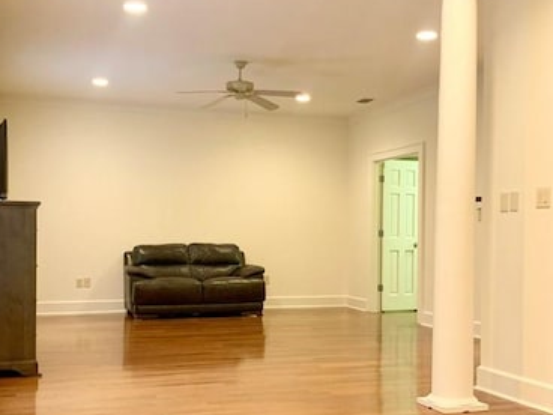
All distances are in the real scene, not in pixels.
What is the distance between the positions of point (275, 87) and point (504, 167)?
3919 mm

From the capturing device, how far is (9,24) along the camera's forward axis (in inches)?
215

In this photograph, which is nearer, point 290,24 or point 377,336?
point 290,24

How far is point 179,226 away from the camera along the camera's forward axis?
894 cm

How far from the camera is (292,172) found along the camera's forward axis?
941 centimetres

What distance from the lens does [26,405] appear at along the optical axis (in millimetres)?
3824

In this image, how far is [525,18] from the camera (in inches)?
164

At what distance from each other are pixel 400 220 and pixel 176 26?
4.66m

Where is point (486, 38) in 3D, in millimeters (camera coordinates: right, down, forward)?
(1347, -1084, 4505)

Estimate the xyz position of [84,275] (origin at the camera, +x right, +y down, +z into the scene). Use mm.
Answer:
(-2384, 852, 8456)

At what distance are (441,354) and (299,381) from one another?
1.08 metres

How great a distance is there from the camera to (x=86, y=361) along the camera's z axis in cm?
519

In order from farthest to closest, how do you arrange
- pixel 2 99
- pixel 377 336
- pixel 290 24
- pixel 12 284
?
1. pixel 2 99
2. pixel 377 336
3. pixel 290 24
4. pixel 12 284

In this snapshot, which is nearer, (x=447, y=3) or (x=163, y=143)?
(x=447, y=3)

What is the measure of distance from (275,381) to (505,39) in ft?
8.62

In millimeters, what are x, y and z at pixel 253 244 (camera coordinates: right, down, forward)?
(-315, 499, 9225)

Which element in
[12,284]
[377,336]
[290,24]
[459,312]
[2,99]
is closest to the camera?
[459,312]

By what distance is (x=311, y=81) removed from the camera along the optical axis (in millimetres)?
7381

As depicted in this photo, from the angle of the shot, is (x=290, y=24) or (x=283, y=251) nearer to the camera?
(x=290, y=24)

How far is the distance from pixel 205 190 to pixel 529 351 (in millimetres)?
5726

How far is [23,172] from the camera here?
8.27 metres

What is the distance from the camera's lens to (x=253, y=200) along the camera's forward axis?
9257mm

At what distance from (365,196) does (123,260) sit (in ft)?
10.7
